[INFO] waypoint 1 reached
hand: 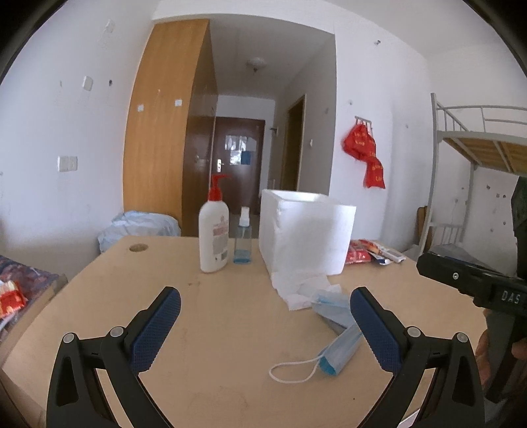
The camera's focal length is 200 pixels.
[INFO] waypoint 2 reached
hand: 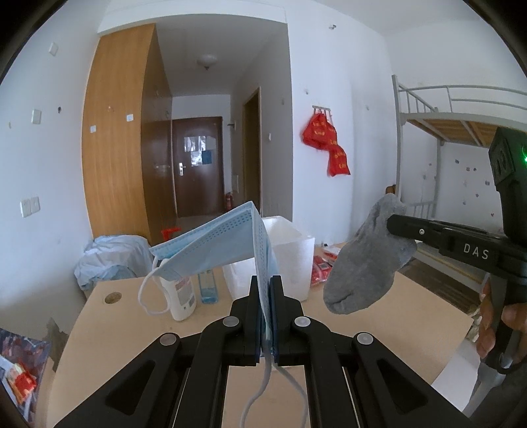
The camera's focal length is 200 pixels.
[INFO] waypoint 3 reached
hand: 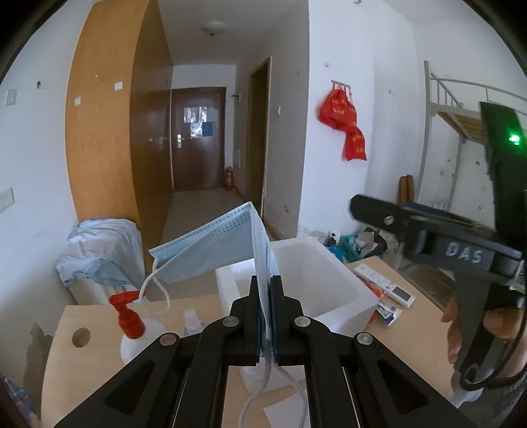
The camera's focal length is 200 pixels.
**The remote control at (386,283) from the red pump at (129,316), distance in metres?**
approximately 0.528 m

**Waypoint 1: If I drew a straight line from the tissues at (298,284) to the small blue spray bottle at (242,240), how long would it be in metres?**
approximately 0.160 m

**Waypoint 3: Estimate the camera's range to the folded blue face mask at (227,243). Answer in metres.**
approximately 0.139 m

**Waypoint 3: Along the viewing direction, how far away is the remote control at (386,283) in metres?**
approximately 0.436 m

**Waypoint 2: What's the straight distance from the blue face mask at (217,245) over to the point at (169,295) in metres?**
approximately 0.288 m

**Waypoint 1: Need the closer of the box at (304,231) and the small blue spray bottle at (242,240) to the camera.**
the box

